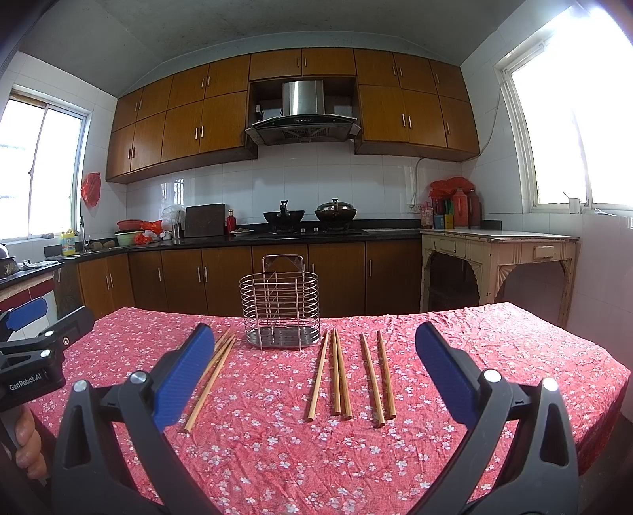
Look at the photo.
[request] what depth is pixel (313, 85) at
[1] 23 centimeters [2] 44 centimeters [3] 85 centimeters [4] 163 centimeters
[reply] 4
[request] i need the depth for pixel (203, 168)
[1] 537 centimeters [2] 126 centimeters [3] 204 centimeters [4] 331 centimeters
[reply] 3
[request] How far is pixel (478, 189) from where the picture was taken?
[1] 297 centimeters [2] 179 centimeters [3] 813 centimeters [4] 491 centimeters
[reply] 2
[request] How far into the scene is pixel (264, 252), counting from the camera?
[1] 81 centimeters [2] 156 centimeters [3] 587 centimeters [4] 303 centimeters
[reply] 2
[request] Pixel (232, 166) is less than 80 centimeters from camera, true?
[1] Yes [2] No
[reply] 2
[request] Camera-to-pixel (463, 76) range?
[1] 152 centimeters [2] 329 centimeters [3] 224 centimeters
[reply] 1
